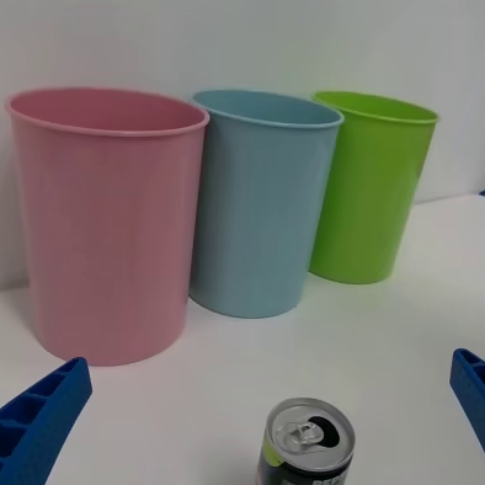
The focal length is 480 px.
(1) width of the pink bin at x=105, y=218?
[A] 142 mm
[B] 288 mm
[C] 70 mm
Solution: [A]
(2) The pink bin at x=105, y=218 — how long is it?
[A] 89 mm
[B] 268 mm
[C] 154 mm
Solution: [B]
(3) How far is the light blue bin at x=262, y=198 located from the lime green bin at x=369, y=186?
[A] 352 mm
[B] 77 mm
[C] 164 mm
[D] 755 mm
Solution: [C]
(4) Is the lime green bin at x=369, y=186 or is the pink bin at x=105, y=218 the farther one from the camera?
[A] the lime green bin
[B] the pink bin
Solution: [A]
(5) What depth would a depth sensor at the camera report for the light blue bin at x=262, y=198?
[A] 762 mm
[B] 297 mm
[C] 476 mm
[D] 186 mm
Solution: [C]
